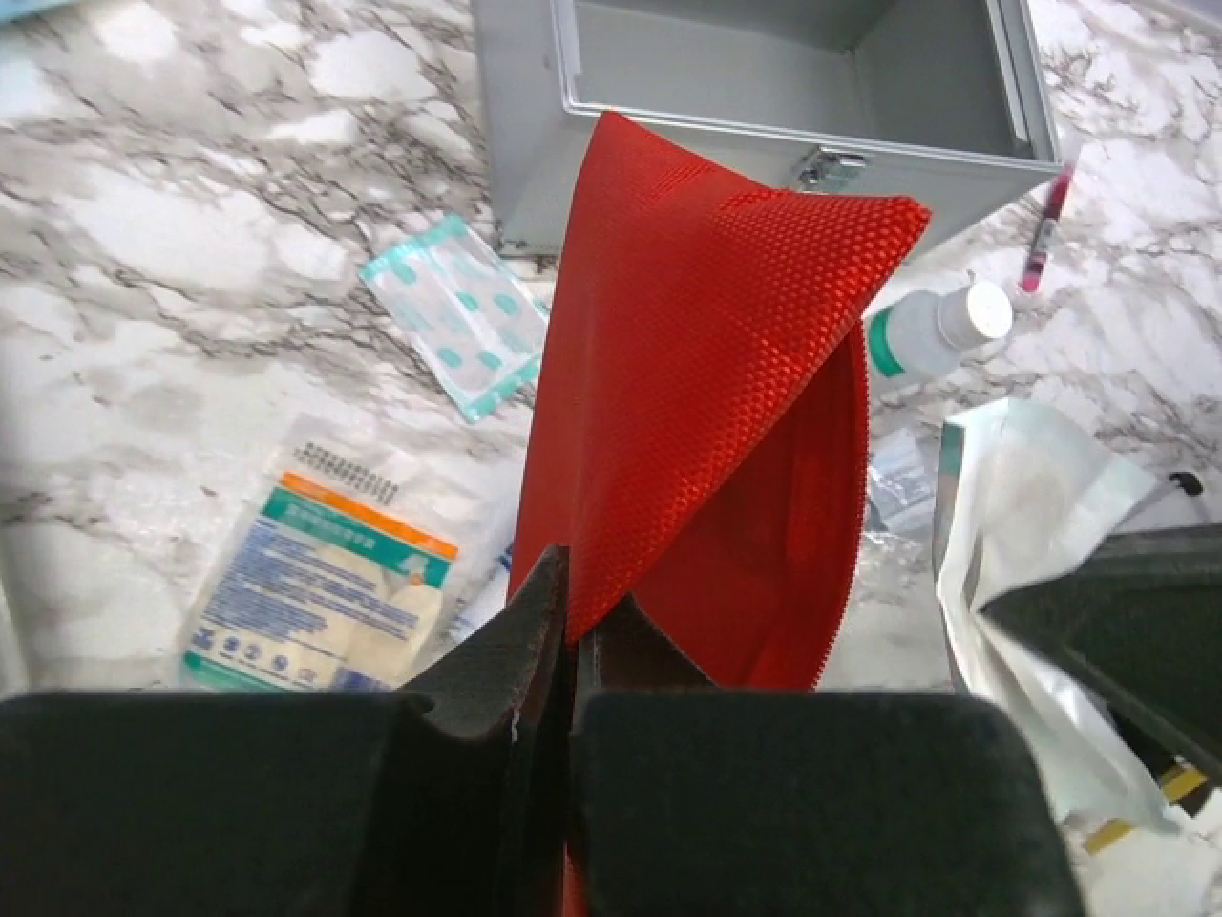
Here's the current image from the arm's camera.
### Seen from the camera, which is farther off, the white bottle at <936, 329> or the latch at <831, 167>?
The farther one is the white bottle.

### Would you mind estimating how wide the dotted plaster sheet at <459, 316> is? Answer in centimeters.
Probably around 6 cm.

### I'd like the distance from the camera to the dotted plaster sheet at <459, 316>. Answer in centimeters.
Maybe 36 cm.

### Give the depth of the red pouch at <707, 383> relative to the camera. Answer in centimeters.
Looks like 10 cm.

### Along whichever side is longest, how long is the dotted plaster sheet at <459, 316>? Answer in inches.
I make the dotted plaster sheet at <459, 316> about 3 in.

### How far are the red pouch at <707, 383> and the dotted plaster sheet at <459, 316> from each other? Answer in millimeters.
Roughly 281 mm in a straight line.

